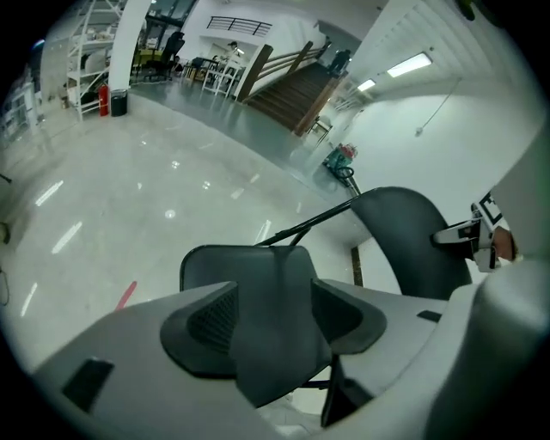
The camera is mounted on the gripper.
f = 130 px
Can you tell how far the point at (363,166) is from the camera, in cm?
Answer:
~194.0 centimeters
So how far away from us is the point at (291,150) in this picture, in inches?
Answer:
~55.8 inches
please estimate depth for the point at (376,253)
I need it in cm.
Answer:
~101.9 centimeters
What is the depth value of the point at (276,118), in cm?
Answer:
~223.7 centimeters
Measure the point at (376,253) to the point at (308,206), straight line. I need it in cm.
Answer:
~80.1 centimeters
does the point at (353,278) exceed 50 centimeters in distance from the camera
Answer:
yes
